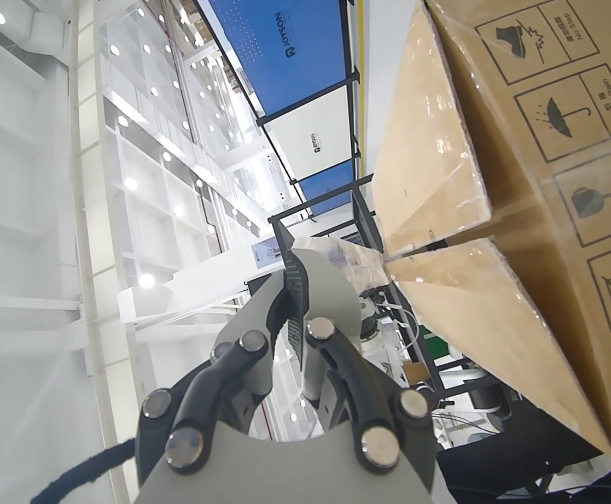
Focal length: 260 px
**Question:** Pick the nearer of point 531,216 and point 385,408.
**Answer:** point 385,408

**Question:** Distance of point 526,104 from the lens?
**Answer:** 108 millimeters

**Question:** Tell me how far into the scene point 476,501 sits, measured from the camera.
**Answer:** 651 millimeters

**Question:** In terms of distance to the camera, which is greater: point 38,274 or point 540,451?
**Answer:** point 38,274

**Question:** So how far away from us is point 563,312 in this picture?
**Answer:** 115 millimeters

